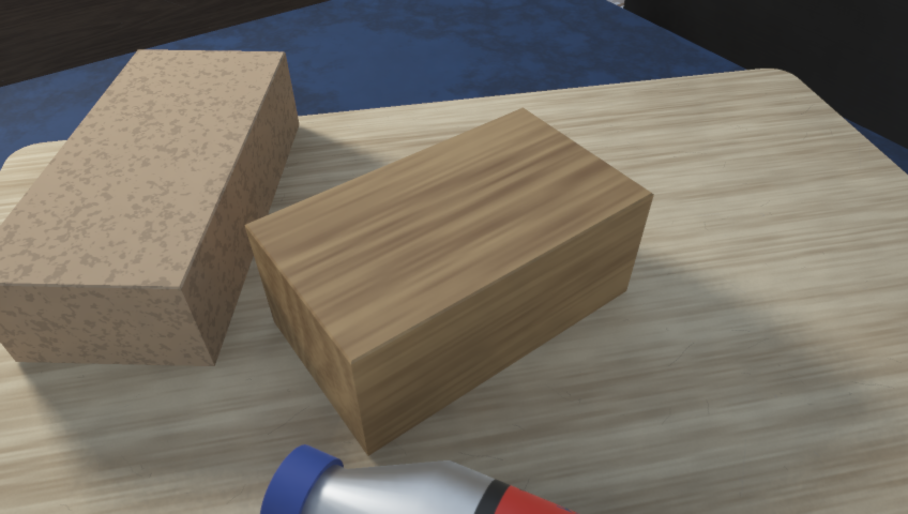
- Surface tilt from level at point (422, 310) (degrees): 0°
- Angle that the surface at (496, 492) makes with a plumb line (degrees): 53°
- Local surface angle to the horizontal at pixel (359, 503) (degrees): 26°
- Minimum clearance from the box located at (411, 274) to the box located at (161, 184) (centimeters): 2.1 cm
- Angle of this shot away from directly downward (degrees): 45°
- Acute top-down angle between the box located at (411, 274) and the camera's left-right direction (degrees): 37°
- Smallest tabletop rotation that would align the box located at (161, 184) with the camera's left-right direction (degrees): 89°
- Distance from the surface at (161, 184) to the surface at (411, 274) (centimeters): 13.7 cm
